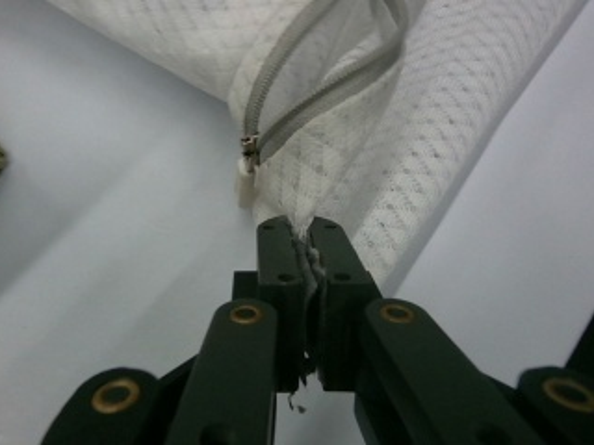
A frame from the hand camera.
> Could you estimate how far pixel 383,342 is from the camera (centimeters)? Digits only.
6
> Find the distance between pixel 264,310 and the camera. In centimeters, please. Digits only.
7
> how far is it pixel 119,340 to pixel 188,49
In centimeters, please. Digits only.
10
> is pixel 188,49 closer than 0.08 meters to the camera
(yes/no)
No.
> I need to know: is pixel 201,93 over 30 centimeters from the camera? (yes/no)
No.
